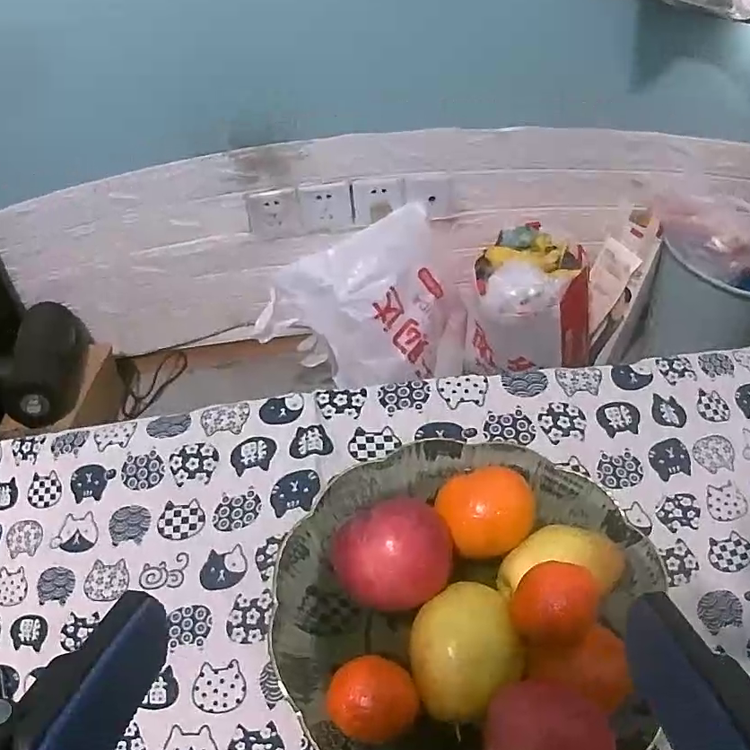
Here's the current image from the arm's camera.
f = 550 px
If you stood in front of the camera looking at it, would the large orange at <592, 667> be on your right?
no

Is a rightward move in the image the correct choice for getting from the dark red apple at <393, 553> to the large orange at <592, 667>?
yes

In top-left-origin pixel coordinates, is the y of the large orange at <592, 667> minus the y of the dark red apple at <393, 553> negative or positive?
positive

For a loop over y counting down from height-1 in top-left-origin pixel coordinates, which is reached first, the large orange at <592, 667> or the dark red apple at <393, 553>?
the large orange

